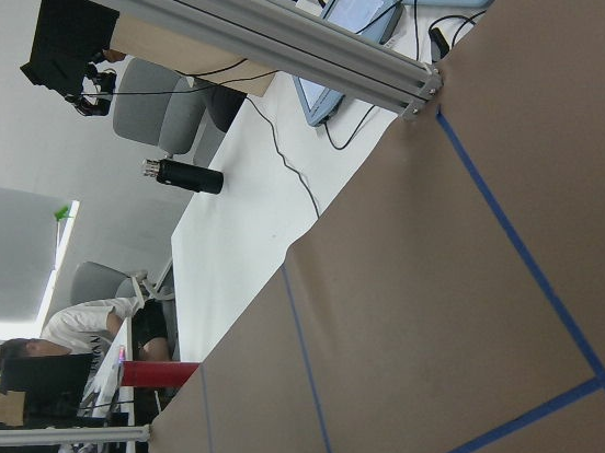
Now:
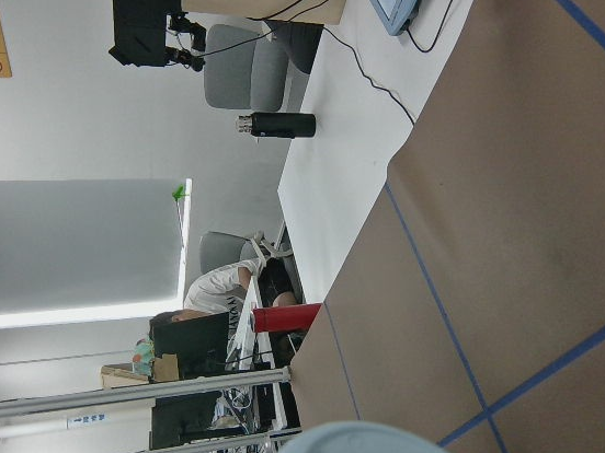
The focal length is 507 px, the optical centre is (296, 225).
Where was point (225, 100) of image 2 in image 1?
[132, 131]
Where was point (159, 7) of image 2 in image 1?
[86, 39]
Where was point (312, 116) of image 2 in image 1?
[221, 174]
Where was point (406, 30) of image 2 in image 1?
[323, 124]
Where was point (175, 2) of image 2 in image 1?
[104, 40]
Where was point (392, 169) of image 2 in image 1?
[291, 253]
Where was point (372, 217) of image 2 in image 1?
[264, 293]
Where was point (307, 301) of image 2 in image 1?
[181, 356]
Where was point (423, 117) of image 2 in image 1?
[328, 213]
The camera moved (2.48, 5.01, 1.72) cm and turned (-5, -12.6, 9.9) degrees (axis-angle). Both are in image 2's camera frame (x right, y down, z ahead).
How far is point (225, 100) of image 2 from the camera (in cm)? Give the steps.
In image 1: (132, 131)
Lens distortion: small
Without the rotation = (132, 131) rotated by (5, 12.6, -9.9) degrees = (230, 110)
Parallax in y = 110 - 100 = 10 px
Pixels from centre = 110 - 225 = -115 px
Depth = (focal length * move down - pixels from centre * move ahead) / parallax = (507 * 5.01 - (-115) * 1.72) / 10 = (2540.07 - (-197.8)) / 10 = 2737.87 / 10 = 273.8 cm
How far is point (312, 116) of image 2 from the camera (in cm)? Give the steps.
In image 1: (221, 174)
Lens distortion: small
Without the rotation = (221, 174) rotated by (5, 12.6, -9.9) degrees = (321, 134)
Parallax in y = 134 - 116 = 18 px
Pixels from centre = 134 - 225 = -91 px
Depth = (focal length * move down - pixels from centre * move ahead) / parallax = (507 * 5.01 - (-91) * 1.72) / 18 = (2540.07 - (-156.52)) / 18 = 2696.59 / 18 = 149.8 cm
